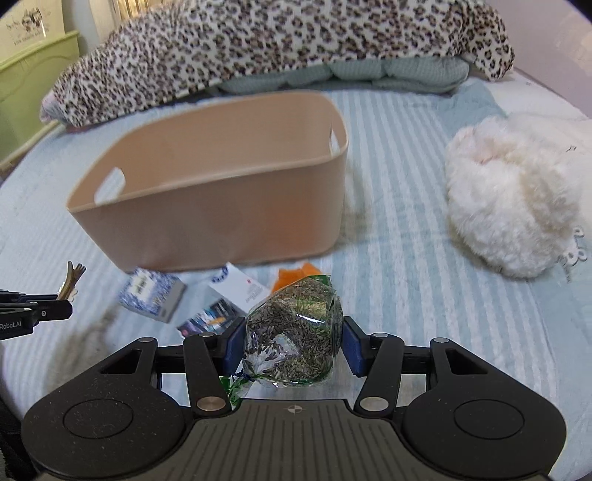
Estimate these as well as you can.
Query: Say the depth of point x=390, y=62. Use inches. Use a full sentence.
Result: The depth at point x=390, y=62 is 20.9 inches.
Query: Could you work out the distance between point x=390, y=83 and the herb bag located at x=292, y=333 in inches? Use a full sentence. (Use null if it's out of view.)
Result: The distance from point x=390, y=83 to the herb bag located at x=292, y=333 is 29.5 inches.
Query: Between point x=351, y=256 and point x=330, y=315, what's the distance in inches? Use a full sentence.
Result: The direct distance between point x=351, y=256 and point x=330, y=315 works out to 6.6 inches.
Query: Let me know the depth of the basket located at x=222, y=218. Use inches. Use a full sentence. (Use null if it's out of view.)
Result: From where the picture was taken, the basket located at x=222, y=218 is about 8.9 inches away.
